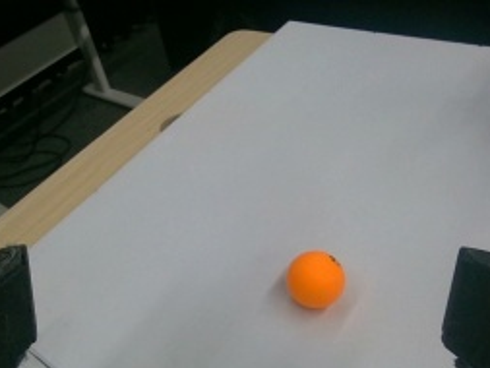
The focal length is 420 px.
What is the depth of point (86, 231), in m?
0.41
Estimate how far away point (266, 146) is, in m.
0.44
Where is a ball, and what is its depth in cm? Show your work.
Location: (314, 279)
Edges: (285, 280), (345, 280)
Apparent size = 345 - 285 = 60 px
Real size ≈ 4.1 cm
Distance from the camera = focal length · real size / apparent size = 420 · 4.1 / 60 = 28.7 cm
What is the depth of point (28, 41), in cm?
172.0
